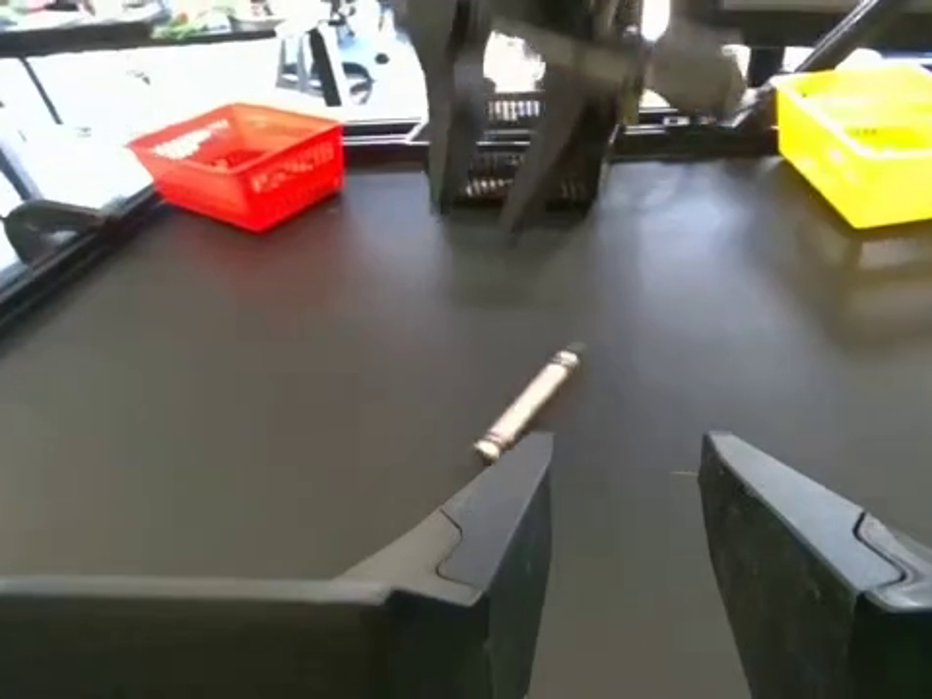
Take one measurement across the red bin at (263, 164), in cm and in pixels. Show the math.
Real span ≈ 18.2 cm
Edge pixels: (129, 144), (340, 185)
Apparent span = √((340 - 129)² + (185 - 144)²) = 215 px
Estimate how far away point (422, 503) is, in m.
0.27
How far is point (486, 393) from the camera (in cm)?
32.2
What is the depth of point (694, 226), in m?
0.44
